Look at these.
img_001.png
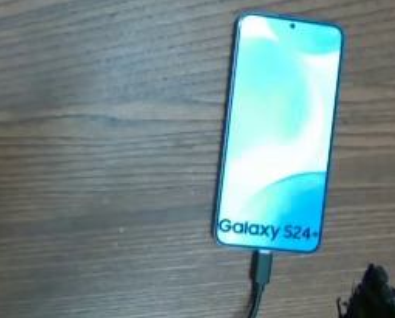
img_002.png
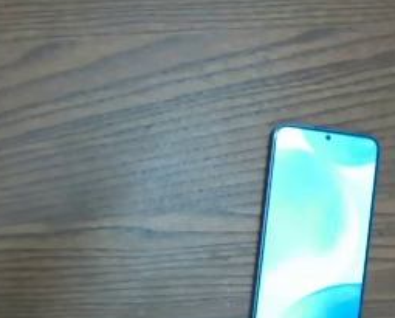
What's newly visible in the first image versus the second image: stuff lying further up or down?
Down.
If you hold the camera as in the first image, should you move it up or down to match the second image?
Up.
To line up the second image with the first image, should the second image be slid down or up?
Up.
